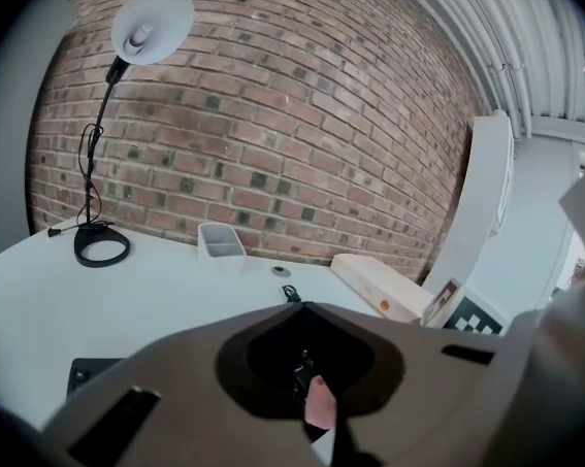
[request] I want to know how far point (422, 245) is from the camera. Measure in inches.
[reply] Approx. 29.9 inches
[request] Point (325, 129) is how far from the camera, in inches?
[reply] Approx. 16.0 inches
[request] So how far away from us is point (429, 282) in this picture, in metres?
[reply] Approx. 0.746 metres
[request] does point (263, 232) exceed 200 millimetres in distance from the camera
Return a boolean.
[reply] True
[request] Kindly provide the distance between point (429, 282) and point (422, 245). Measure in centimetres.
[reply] Approx. 24.8 centimetres
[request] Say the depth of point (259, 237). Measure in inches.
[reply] Approx. 18.8 inches
